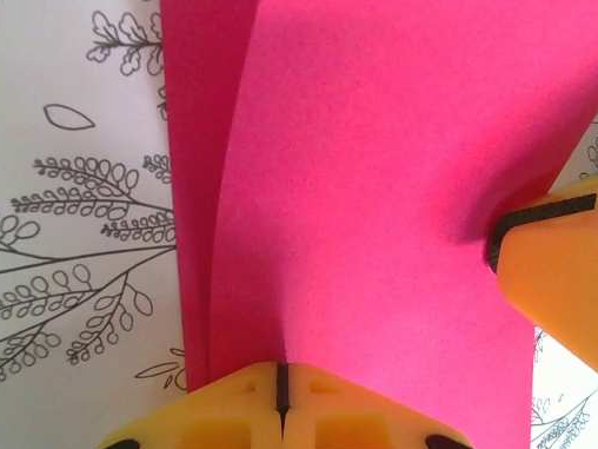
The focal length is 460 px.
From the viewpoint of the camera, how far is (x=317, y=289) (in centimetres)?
9.3

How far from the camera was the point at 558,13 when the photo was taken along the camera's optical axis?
4.20 inches

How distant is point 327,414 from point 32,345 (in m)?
0.048

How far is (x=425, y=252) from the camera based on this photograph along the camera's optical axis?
0.105 m

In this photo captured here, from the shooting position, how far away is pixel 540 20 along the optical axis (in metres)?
0.105

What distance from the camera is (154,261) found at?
0.078 meters

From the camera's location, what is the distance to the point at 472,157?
105 mm

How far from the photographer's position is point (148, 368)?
3.22 inches

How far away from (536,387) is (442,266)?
0.063 metres

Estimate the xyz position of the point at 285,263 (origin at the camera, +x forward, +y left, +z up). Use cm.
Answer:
(8.9, 0.3, -0.7)

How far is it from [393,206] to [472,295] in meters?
0.037

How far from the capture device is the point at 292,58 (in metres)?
0.079

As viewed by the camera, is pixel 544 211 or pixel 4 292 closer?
pixel 4 292

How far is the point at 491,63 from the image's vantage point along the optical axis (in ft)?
0.330

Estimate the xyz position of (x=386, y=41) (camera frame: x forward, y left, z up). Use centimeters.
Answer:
(8.7, -1.6, 3.4)

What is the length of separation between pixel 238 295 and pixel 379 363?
4.1 centimetres

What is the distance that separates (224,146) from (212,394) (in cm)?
4.2

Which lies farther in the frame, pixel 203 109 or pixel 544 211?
pixel 544 211

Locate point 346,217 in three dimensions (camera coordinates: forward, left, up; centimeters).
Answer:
(9.3, -0.9, 0.1)

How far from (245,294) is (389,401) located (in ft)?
0.102

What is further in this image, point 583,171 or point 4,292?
point 583,171
